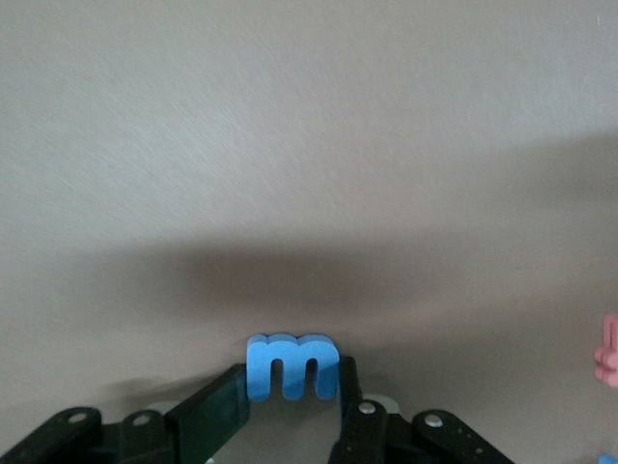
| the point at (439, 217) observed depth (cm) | 16.4 |
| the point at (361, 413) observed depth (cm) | 11.3 |
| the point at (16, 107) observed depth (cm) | 13.0 |
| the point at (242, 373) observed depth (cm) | 14.7 |
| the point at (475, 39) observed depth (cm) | 16.1 |
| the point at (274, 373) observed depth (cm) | 15.3 |
